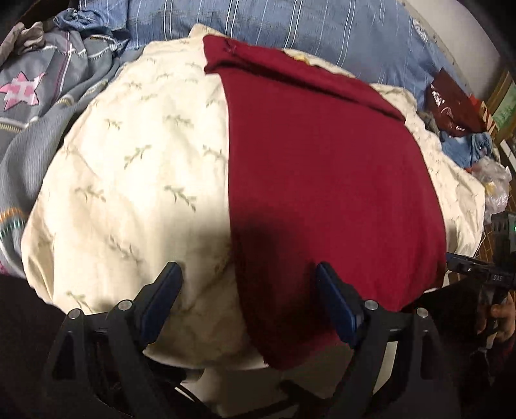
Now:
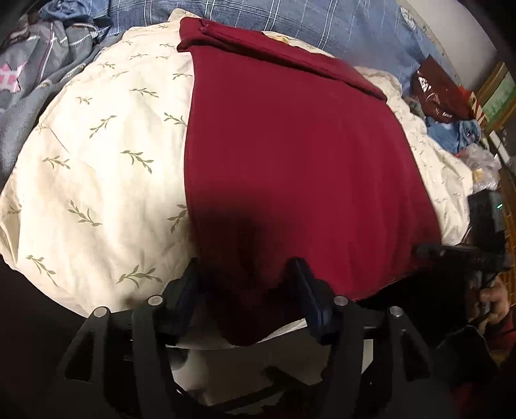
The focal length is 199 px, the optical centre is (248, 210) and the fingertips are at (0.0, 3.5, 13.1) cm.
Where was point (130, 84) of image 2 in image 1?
[161, 110]
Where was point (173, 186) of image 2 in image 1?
[217, 225]
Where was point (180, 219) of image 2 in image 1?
[224, 258]
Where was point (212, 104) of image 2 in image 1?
[249, 137]
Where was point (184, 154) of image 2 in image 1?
[228, 192]
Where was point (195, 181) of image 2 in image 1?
[240, 220]
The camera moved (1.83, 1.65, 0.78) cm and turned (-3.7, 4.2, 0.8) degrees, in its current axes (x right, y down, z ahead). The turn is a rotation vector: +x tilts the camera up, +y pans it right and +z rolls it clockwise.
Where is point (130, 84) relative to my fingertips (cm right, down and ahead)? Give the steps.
In image 1: (161, 110)
Lens distortion: too large to triangulate
Depth by eye ≈ 13.2 cm
Right of the camera ≈ -11.0 cm
Down from the camera ≈ -11.6 cm
From the fingertips = (right, down, depth) - fingertips = (-11.0, -11.6, 13.2) - (0.0, 3.5, 13.1) = (-11.0, -15.1, 0.1) cm
Would the fingertips close on that exact spot? no
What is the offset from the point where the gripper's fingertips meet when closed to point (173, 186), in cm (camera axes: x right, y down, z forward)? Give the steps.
In image 1: (217, 225)
Lens distortion: too large to triangulate
Depth by eye ≈ 11.7 cm
Right of the camera ≈ -4.7 cm
Down from the camera ≈ -1.5 cm
From the fingertips = (right, down, depth) - fingertips = (-4.7, -1.5, 11.7) - (0.0, 3.5, 13.1) = (-4.7, -5.0, -1.4) cm
Would the fingertips close on that exact spot? no
